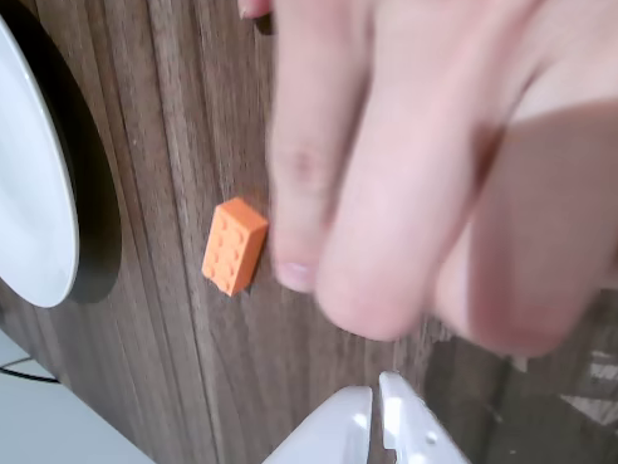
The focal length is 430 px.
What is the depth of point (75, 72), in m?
0.200
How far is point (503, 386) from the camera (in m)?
0.123
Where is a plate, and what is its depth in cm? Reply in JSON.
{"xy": [8, 165], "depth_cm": 27.0}
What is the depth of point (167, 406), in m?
0.267
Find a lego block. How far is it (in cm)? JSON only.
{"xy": [235, 247], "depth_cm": 15.7}
